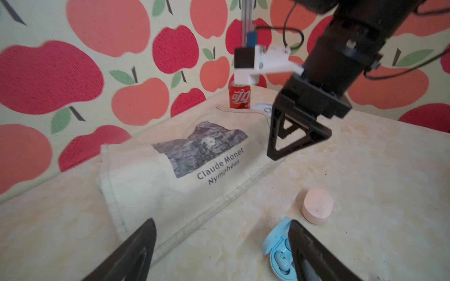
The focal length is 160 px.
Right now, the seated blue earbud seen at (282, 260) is 17.0 centimeters from the gripper tips.
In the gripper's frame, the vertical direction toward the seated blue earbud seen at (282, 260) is down.
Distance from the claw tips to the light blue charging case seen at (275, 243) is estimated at 17.5 centimeters.
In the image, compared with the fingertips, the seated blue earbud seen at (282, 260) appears lower.
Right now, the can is 39.5 centimeters from the gripper tips.
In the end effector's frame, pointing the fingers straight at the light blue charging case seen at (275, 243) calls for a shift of 7.6 centimeters to the right and 13.9 centimeters down.
